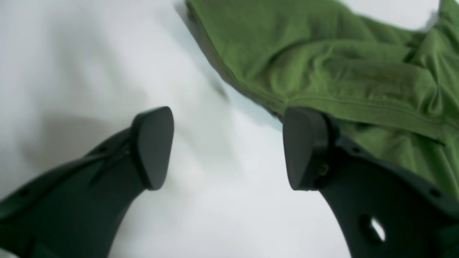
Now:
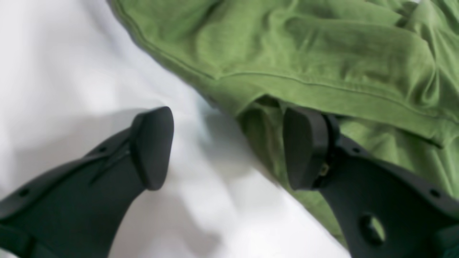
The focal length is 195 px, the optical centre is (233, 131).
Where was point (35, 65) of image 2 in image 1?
[169, 95]
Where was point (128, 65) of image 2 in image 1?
[222, 93]
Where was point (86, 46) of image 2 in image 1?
[197, 82]
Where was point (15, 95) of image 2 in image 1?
hidden
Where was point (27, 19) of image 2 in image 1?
[161, 65]
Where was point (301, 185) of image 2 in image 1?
on the gripper
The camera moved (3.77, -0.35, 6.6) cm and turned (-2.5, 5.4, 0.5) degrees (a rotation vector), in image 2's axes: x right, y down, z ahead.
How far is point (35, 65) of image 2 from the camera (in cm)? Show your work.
In image 1: (169, 95)
Lens distortion: too large to triangulate
Depth by eye ~ 11.2 cm
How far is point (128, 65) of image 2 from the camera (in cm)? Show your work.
In image 1: (222, 93)
Lens distortion: small
With the camera's turn undone = (222, 93) rotated by (2.5, -5.4, -0.5) degrees = (203, 84)
Disparity in x = 203 - 128 = 75 px
Pixels from centre = 203 - 233 = -30 px
Depth = (focal length * move right - pixels from centre * move ahead) / disparity = (195 * 3.77 - (-30) * 6.6) / 75 = (735.15 - (-198)) / 75 = 933.15 / 75 = 12.4 cm
